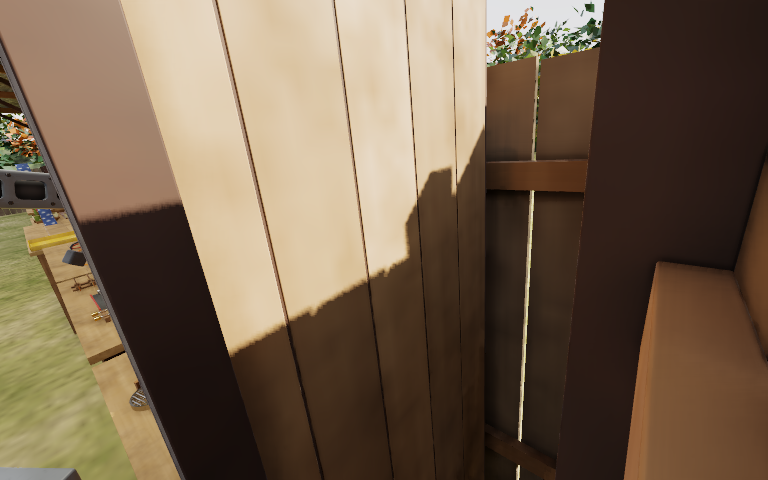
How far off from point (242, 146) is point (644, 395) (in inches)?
13.08

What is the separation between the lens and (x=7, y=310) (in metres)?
3.467

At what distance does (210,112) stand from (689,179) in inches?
13.98

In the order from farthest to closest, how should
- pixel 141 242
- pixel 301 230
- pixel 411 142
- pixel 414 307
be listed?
pixel 414 307, pixel 411 142, pixel 301 230, pixel 141 242

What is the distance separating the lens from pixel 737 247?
0.181 meters

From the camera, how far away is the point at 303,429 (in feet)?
1.344

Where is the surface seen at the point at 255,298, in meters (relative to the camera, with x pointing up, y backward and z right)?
(-0.062, -0.333, -0.137)

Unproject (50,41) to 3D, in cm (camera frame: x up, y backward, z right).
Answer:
(11.1, -17.5, -18.7)

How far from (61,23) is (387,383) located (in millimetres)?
554

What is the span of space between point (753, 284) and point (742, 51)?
0.117 m

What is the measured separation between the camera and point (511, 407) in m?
1.065

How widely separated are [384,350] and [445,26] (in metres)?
0.557

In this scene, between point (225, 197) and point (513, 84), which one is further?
point (513, 84)

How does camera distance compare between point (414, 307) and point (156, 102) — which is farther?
point (414, 307)

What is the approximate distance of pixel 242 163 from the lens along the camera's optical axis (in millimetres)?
304

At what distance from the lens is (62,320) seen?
3.106 metres

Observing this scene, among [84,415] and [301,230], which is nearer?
[301,230]

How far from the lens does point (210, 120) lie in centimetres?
27.8

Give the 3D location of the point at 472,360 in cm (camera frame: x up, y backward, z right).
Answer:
(-31.9, -82.9, 23.4)

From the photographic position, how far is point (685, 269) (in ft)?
0.629

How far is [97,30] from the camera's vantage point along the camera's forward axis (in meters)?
0.189

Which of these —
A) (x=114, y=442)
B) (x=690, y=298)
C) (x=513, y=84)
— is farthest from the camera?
(x=114, y=442)

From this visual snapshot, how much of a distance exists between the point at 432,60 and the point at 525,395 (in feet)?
3.333
